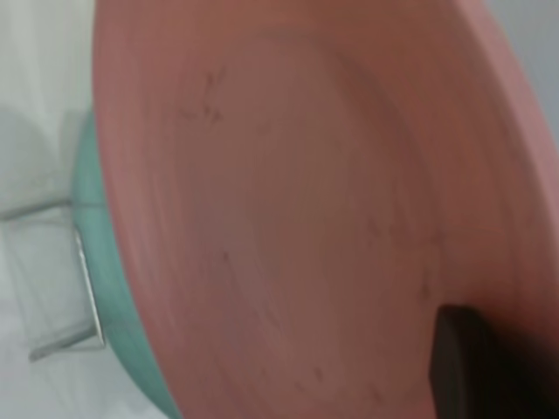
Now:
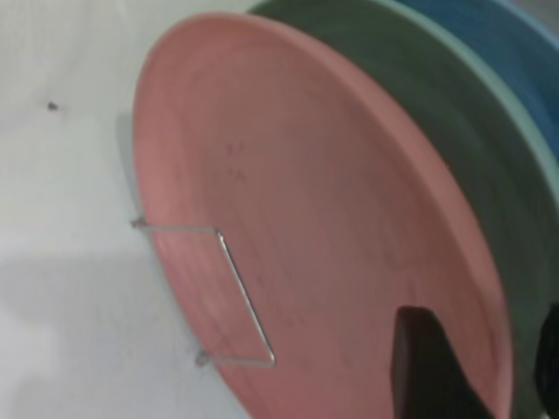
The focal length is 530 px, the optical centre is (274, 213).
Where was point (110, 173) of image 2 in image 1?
out of view
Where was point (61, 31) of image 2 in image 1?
out of view
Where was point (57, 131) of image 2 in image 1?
out of view
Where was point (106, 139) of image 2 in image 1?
out of view
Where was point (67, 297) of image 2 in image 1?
out of view
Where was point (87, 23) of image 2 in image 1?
out of view
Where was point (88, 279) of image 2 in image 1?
out of view
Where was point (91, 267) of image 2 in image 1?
out of view
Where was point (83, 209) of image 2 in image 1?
out of view
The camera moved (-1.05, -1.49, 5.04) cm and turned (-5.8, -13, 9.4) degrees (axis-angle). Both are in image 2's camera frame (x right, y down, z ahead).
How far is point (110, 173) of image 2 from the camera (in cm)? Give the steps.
Same point in image 1: out of view, so can't triangulate
Depth by eye ≈ 29.3 cm
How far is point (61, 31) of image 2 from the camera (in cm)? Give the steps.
Same point in image 1: out of view, so can't triangulate
Depth by eye ≈ 29.0 cm
